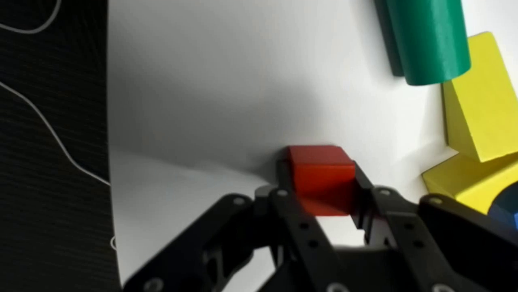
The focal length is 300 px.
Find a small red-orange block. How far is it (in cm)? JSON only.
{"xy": [323, 183], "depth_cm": 15.0}
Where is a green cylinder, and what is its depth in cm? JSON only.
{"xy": [431, 40], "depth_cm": 14.3}
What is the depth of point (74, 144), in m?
0.823
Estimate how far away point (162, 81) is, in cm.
15.9
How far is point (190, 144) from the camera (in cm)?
17.3
